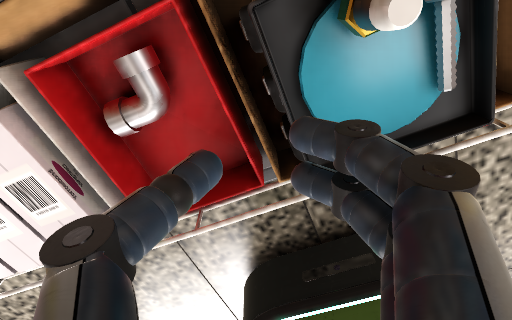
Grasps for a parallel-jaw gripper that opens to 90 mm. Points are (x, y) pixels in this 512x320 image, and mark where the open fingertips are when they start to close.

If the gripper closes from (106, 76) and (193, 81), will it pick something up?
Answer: Yes

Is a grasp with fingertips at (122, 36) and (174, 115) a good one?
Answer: No

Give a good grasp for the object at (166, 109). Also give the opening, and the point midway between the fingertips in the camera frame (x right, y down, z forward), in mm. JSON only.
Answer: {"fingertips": [[122, 81], [181, 108]], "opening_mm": 58, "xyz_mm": [-101, -63, 265]}

